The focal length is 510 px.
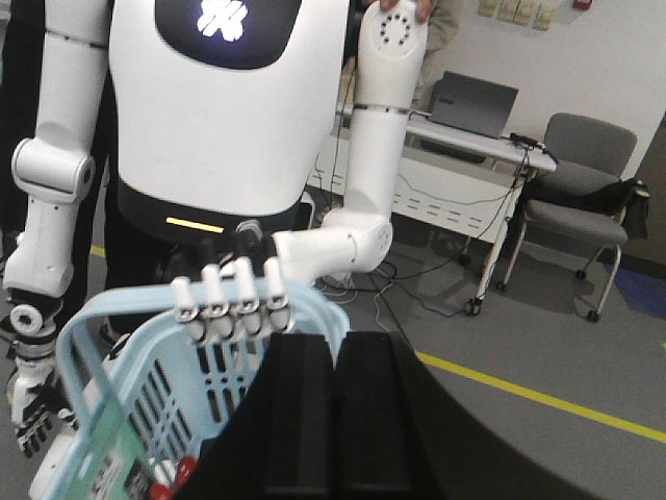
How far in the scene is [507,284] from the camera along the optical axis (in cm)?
278.1

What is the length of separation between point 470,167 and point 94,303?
7.205ft

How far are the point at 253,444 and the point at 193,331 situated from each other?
0.29 metres

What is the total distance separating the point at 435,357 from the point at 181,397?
1612 mm

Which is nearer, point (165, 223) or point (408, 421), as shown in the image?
point (408, 421)

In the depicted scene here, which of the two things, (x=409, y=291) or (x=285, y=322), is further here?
(x=409, y=291)

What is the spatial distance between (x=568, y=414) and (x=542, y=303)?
0.85 metres

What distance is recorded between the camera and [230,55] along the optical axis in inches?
24.80

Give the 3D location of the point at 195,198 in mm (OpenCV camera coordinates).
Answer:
(-182, -50, 697)

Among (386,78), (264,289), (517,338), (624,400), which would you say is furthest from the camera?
(517,338)

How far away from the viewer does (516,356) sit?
2162 mm

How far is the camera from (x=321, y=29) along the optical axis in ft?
2.15

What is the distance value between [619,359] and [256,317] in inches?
94.81

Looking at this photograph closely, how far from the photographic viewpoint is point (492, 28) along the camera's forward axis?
3.20 m

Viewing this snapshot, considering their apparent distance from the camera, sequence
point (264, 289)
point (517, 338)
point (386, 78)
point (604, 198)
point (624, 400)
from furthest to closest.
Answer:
1. point (604, 198)
2. point (517, 338)
3. point (624, 400)
4. point (386, 78)
5. point (264, 289)

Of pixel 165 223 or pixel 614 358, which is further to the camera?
pixel 614 358

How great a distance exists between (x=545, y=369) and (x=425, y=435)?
2279 millimetres

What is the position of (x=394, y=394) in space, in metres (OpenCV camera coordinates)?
(0.012, 0.030, 0.098)

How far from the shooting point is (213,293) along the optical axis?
0.36 metres

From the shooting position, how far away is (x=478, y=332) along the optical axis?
2278 mm

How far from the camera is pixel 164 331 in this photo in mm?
523

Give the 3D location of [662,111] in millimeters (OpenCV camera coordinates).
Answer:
(2039, -761, 3183)

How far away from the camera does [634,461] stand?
5.652 feet
